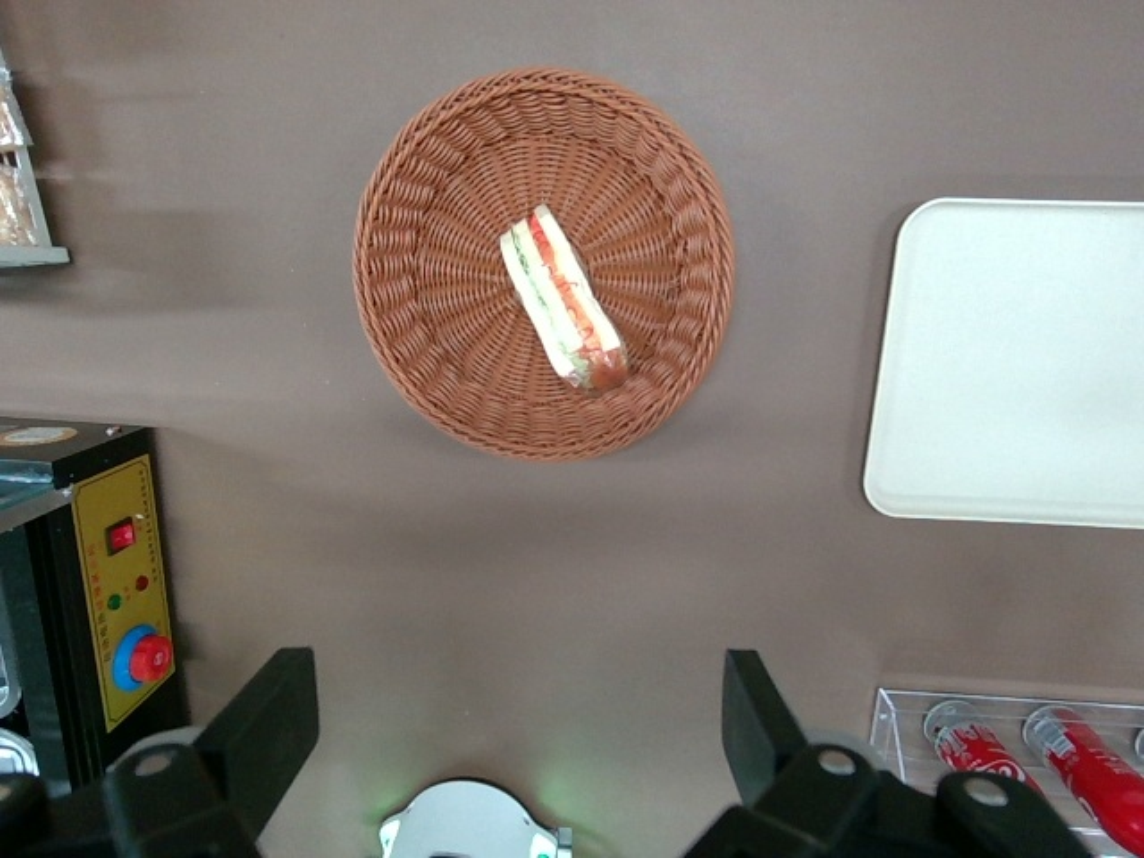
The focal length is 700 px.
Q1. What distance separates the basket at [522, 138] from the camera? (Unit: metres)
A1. 0.545 metres.

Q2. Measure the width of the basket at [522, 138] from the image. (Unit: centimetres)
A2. 28.8 centimetres.

